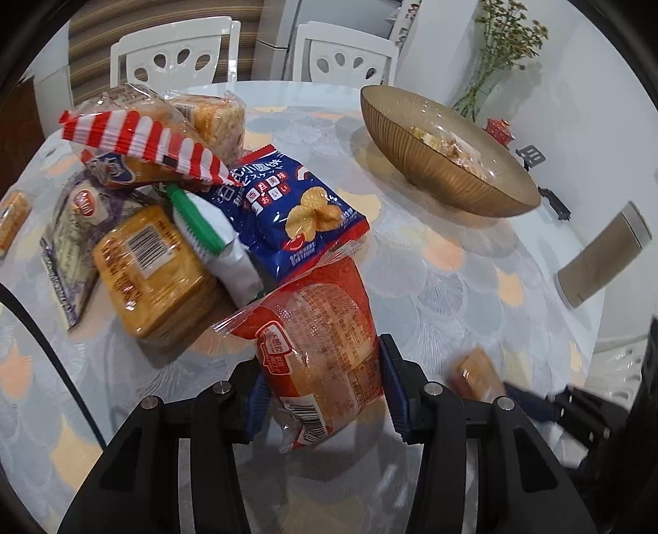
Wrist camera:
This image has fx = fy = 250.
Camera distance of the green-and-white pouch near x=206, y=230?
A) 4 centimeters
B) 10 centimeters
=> B)
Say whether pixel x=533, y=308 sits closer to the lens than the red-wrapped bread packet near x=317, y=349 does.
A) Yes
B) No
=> B)
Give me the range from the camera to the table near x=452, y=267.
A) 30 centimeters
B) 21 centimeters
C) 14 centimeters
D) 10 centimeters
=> B)
